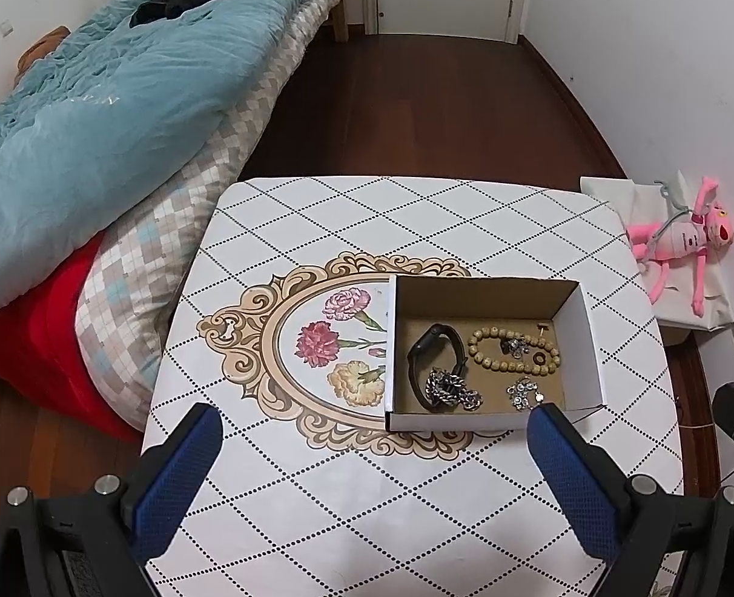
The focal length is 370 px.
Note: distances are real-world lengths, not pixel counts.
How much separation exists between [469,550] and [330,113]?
56.82 inches

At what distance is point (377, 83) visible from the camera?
56.94 inches

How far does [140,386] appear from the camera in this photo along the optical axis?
366 millimetres

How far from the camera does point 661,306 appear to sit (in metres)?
0.614

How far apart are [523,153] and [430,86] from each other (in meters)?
0.554

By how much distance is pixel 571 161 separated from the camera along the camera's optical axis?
1159 millimetres

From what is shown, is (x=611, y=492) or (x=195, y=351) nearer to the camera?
(x=611, y=492)

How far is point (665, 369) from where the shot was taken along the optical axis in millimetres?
314

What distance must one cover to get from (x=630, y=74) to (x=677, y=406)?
1037 millimetres

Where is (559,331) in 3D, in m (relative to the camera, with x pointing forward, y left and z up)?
(0.336, -0.192, -0.033)

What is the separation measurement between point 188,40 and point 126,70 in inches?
5.33

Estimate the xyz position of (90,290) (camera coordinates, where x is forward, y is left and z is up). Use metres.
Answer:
(0.354, 0.330, 0.010)

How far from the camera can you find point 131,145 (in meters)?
0.376

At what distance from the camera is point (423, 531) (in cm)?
26.4

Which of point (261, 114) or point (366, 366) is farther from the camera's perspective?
point (261, 114)

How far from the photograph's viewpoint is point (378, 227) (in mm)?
429

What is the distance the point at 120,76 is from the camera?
394 millimetres

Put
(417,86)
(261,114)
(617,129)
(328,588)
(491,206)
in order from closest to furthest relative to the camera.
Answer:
1. (328,588)
2. (491,206)
3. (261,114)
4. (617,129)
5. (417,86)

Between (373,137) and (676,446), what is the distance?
1.242 meters

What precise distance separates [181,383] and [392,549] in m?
0.255

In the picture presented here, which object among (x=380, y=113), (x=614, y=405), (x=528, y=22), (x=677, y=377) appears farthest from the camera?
(x=528, y=22)

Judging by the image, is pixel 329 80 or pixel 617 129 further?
pixel 329 80

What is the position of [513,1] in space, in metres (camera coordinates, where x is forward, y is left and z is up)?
(1.496, -0.834, 1.703)
